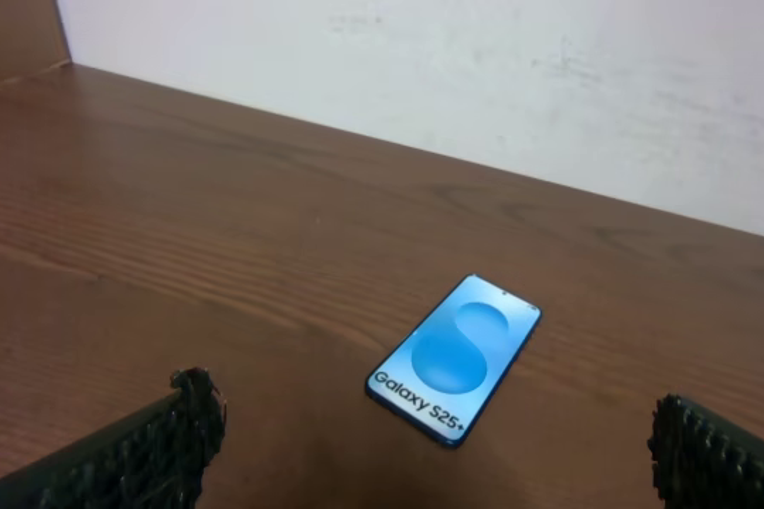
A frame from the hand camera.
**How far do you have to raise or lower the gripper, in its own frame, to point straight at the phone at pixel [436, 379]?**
142 mm down

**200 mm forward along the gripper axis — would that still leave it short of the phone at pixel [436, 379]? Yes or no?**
no

